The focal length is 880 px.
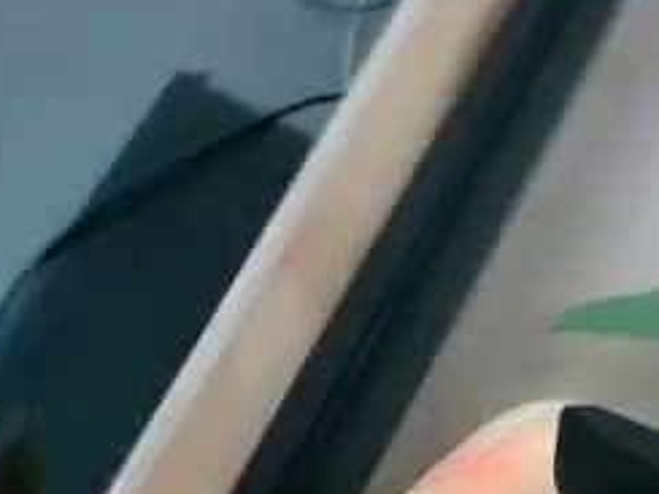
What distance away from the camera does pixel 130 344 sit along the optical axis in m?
0.496

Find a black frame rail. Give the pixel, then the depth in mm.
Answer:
(438, 201), 172 mm

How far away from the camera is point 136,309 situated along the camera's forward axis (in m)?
0.506

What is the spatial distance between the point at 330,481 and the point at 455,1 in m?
0.110

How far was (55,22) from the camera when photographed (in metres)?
1.216

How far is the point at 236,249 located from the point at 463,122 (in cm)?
34.1

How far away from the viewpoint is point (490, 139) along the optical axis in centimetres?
18.0

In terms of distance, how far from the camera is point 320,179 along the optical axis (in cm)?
19.1

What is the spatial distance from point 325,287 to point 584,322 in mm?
49

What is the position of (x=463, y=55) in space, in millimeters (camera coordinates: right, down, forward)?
(28, -41, 195)

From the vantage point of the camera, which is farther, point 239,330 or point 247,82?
point 247,82

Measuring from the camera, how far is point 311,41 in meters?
1.195

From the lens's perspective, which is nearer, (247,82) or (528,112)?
(528,112)

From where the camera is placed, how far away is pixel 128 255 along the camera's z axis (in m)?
0.529

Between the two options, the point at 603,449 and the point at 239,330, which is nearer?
the point at 603,449

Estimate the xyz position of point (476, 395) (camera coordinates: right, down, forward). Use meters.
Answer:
(0.028, 0.029, 0.175)

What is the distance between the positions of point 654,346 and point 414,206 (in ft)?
0.177

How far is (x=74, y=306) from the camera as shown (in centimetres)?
52.2
